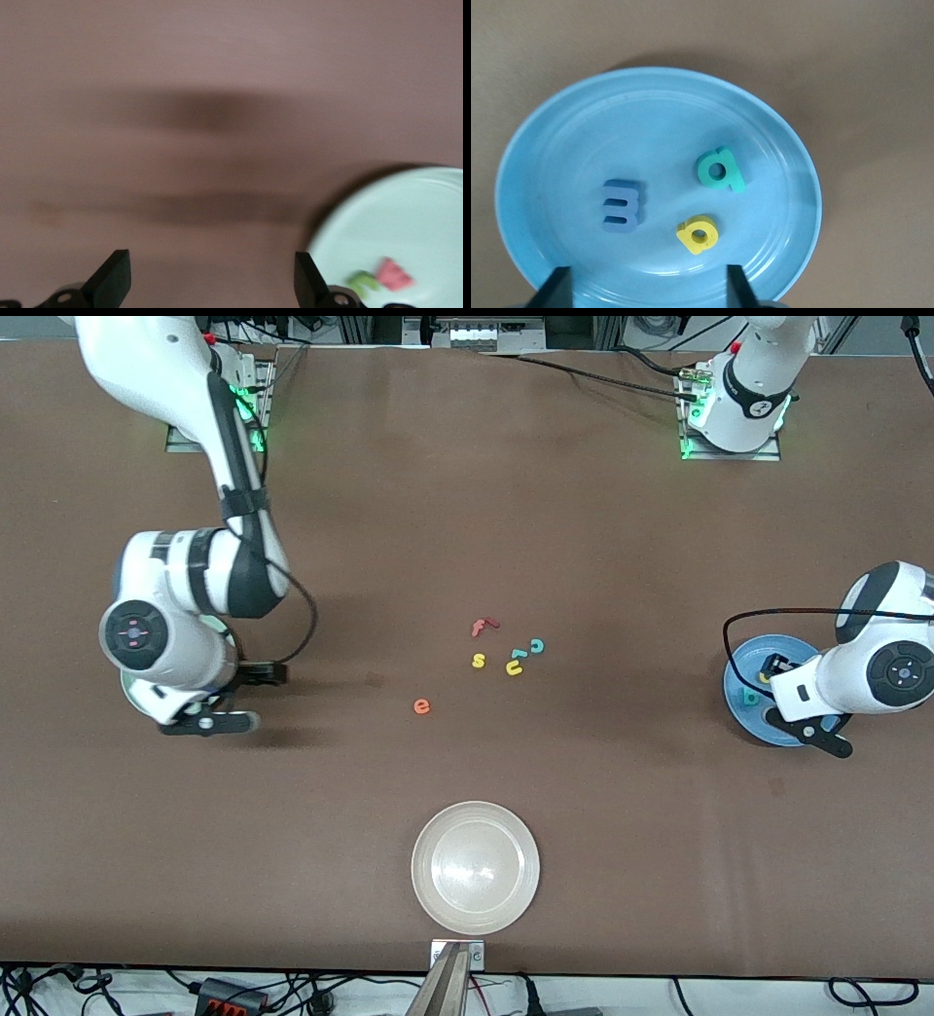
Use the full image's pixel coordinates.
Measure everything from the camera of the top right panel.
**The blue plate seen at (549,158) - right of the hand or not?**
No.

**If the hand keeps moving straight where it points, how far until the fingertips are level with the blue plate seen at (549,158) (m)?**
It's 0.040 m.

